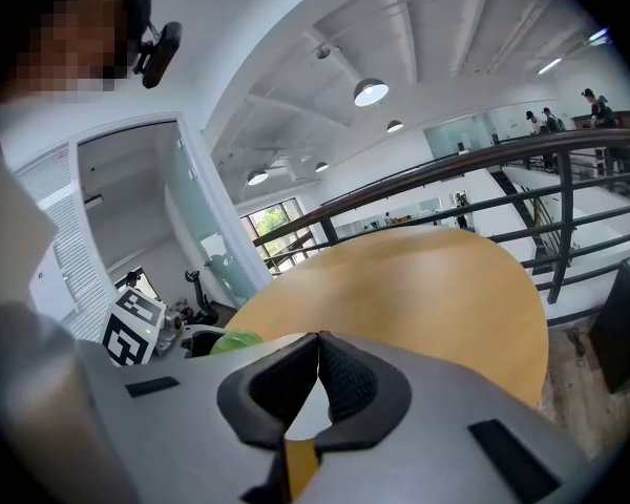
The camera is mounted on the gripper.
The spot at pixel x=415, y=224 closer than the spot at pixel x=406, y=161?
Yes
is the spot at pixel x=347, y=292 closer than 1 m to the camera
Yes
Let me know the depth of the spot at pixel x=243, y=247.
1.30 m
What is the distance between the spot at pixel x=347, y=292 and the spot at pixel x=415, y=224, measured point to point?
0.51 m
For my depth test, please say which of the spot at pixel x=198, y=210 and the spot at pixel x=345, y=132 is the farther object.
The spot at pixel x=345, y=132
